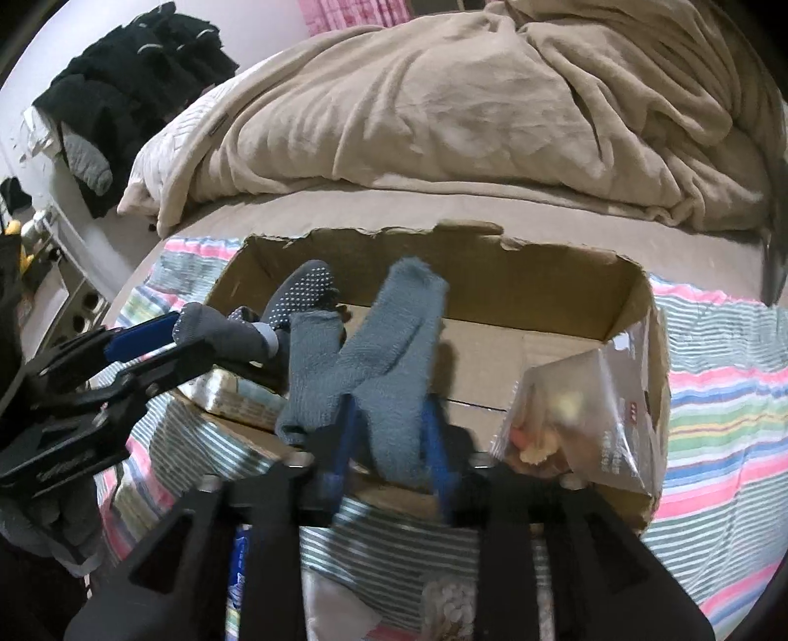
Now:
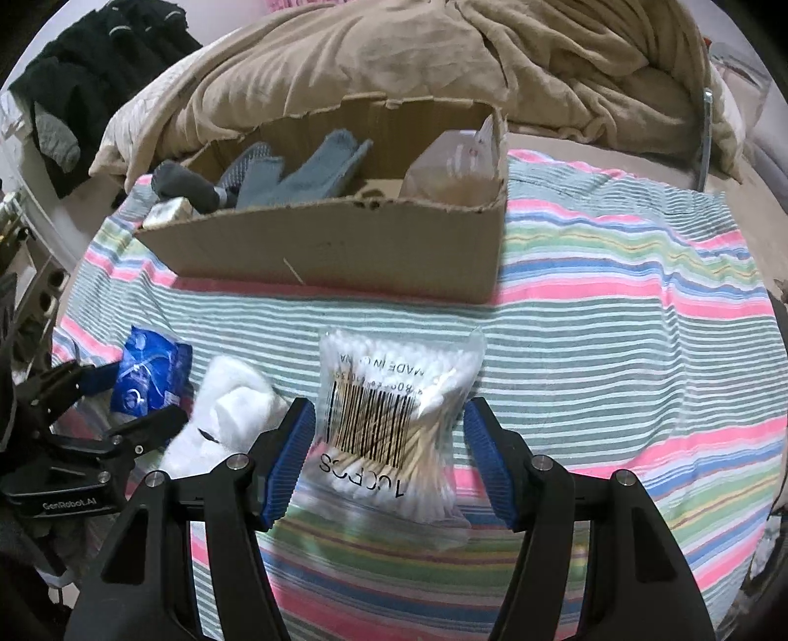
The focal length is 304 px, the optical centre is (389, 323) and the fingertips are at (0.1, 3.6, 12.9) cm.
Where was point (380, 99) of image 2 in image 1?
[492, 232]
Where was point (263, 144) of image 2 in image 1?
[319, 264]
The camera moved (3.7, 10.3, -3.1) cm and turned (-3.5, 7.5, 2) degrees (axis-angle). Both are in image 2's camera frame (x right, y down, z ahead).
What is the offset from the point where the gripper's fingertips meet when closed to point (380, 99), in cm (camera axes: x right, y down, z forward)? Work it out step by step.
In image 1: (492, 232)
Lens distortion: too large to triangulate
Depth ≈ 17.2 cm
Right of the camera ≈ -0.6 cm
Down from the camera ≈ -15.7 cm
Offset = (right, down, depth) - fingertips = (-0.6, -15.7, 17.2) - (0.1, 3.6, 12.9) = (-0.7, -19.3, 4.3) cm
Between the fingers? no
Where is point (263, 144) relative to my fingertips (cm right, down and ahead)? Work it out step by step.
In image 1: (319, 264)
Lens distortion: too large to triangulate
Depth ≈ 20.7 cm
Right of the camera ≈ -10.6 cm
Down from the camera ≈ -15.0 cm
Offset = (right, down, depth) - fingertips = (-10.6, -15.0, 20.7) - (0.1, 3.6, 12.9) = (-10.7, -18.6, 7.8) cm
Between the fingers? no
